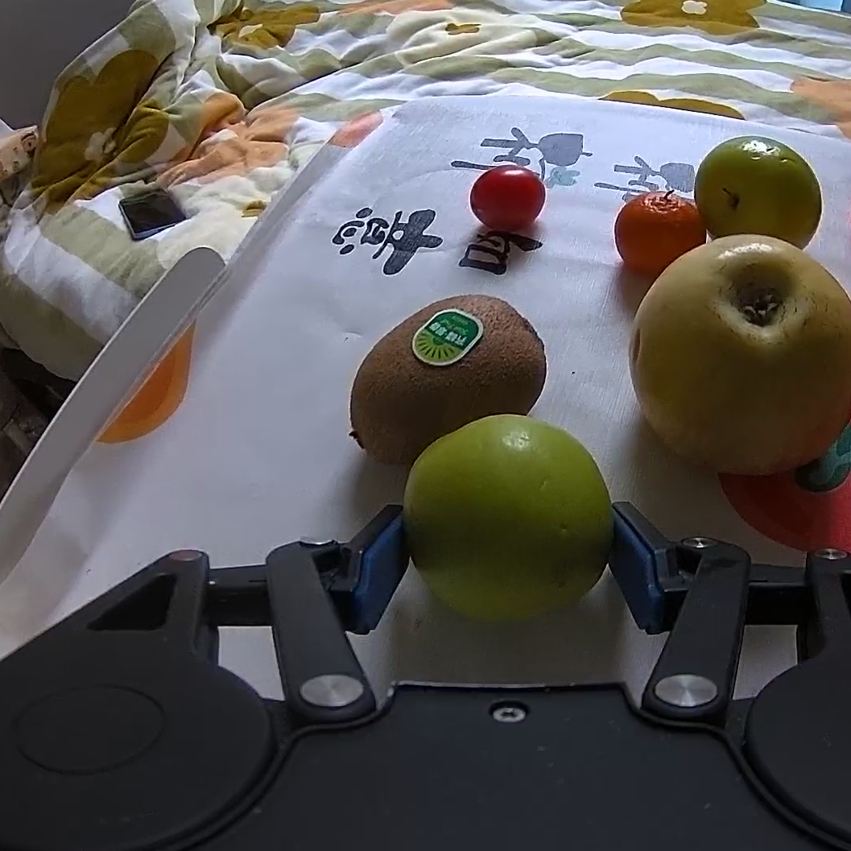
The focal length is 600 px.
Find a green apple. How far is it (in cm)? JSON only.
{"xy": [508, 519], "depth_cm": 12.2}
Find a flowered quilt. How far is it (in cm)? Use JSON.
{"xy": [212, 94], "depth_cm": 80.1}
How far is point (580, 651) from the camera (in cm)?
15.0
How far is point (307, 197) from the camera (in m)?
0.294
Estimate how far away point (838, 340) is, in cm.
14.3
